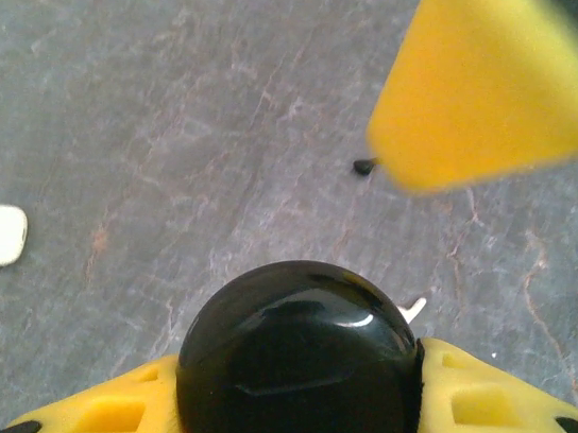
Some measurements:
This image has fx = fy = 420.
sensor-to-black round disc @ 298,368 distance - 7.4 cm.
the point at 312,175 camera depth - 36.1 cm.
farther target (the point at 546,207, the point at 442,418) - The point at 546,207.
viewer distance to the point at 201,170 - 34.8 cm.
